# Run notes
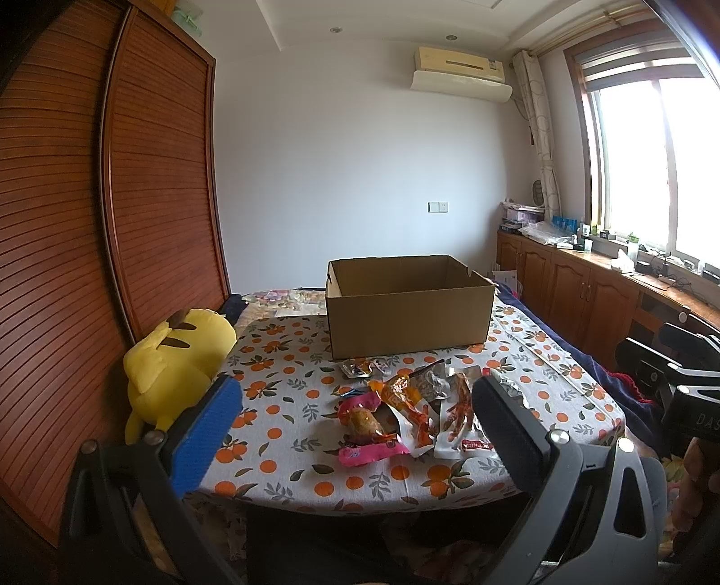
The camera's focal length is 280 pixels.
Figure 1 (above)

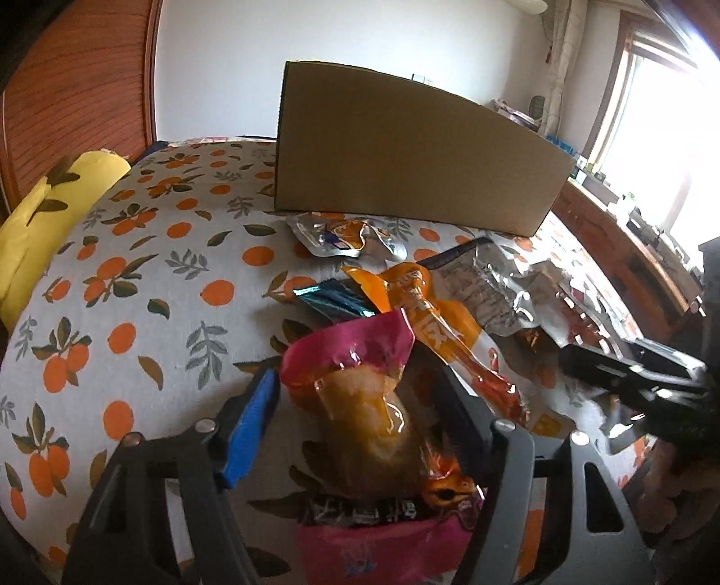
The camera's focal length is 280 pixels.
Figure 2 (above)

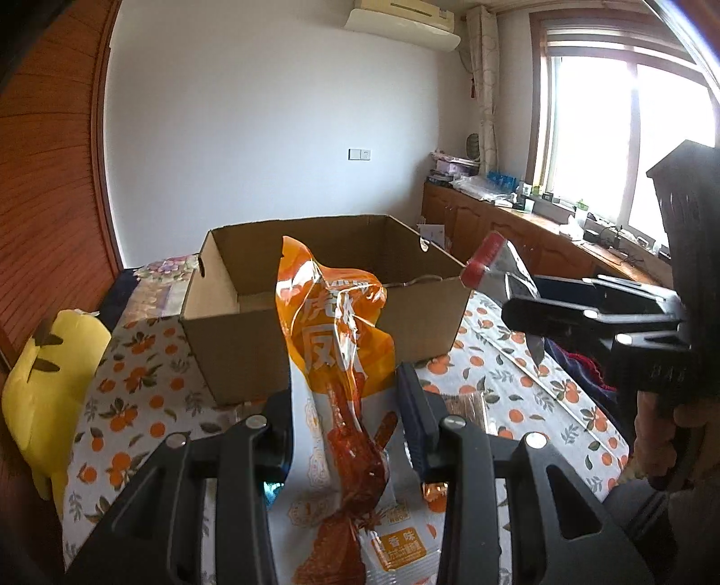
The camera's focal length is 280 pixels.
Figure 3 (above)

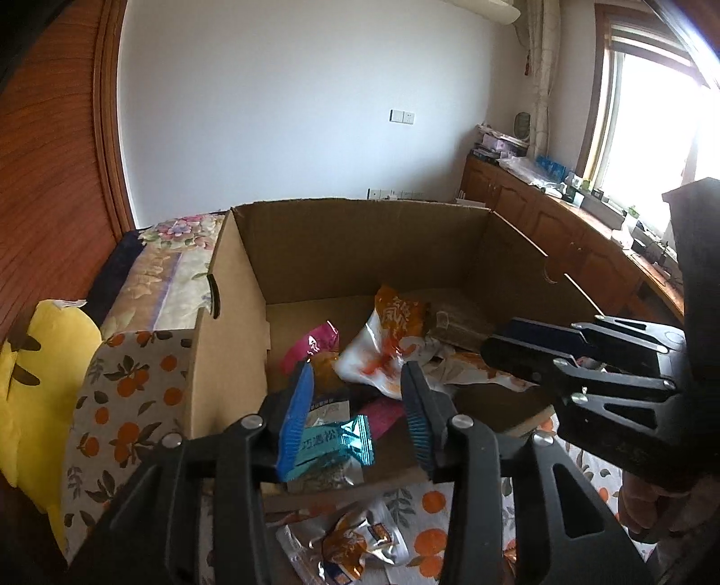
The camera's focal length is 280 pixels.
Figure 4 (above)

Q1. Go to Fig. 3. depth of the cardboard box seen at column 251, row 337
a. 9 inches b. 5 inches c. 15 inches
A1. a. 9 inches

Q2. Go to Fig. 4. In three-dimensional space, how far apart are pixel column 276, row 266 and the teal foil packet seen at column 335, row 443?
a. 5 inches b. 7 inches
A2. b. 7 inches

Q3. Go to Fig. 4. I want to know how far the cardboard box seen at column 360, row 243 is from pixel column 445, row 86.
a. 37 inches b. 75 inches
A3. b. 75 inches

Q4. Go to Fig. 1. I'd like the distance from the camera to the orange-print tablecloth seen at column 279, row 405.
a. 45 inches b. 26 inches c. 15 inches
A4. c. 15 inches

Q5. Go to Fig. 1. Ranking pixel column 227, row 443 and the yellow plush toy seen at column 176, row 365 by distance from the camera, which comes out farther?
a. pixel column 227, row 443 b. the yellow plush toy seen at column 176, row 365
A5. b. the yellow plush toy seen at column 176, row 365

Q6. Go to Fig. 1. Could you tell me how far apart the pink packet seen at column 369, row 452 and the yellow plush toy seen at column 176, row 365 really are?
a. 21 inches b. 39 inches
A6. a. 21 inches

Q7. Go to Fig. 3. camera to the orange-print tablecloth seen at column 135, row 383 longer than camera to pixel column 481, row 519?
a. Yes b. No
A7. a. Yes

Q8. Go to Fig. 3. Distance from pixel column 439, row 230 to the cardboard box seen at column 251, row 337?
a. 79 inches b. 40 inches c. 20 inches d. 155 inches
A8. a. 79 inches

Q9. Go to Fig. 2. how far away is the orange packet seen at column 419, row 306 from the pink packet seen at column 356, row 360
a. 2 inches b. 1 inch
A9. a. 2 inches

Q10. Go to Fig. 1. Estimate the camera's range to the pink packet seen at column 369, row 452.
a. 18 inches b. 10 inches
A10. b. 10 inches

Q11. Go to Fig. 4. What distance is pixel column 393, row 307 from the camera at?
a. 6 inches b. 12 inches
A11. b. 12 inches

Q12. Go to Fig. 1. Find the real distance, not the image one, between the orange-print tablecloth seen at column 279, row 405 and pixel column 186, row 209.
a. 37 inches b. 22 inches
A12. a. 37 inches

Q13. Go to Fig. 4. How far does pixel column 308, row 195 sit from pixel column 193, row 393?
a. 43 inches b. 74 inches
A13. b. 74 inches

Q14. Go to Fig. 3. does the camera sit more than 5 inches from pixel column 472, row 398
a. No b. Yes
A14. b. Yes

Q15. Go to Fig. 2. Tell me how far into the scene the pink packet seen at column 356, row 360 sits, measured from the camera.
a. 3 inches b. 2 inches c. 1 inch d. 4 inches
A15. d. 4 inches

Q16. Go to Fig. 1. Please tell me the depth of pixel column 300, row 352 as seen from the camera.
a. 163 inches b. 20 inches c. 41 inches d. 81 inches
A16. b. 20 inches

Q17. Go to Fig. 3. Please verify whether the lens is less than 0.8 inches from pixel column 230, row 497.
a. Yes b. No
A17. b. No

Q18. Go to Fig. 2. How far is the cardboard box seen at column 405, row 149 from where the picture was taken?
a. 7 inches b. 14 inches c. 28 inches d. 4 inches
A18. a. 7 inches

